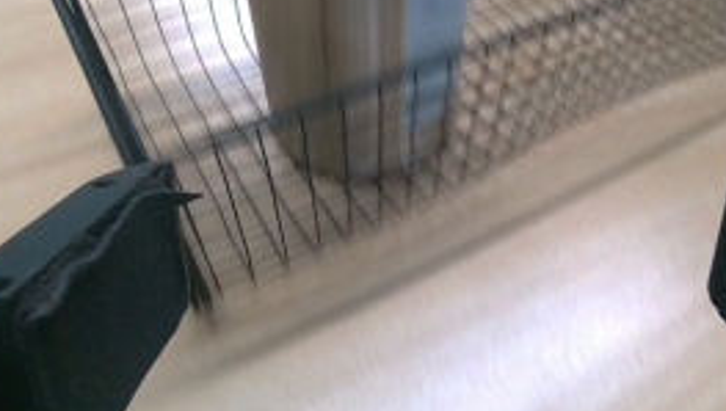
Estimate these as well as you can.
As for the surface at (440, 177) and the surface at (31, 260), the farther away is the surface at (440, 177).
In this image, the depth of the surface at (51, 382) is roughly 0.06 m.
The range from the camera to the surface at (547, 329) is 0.22 m.
The distance between the lens and the surface at (412, 199) is 0.26 m.
Seen from the camera, the surface at (478, 81) lies at a depth of 0.30 m.
The camera sees the surface at (4, 191) at a depth of 0.27 m.
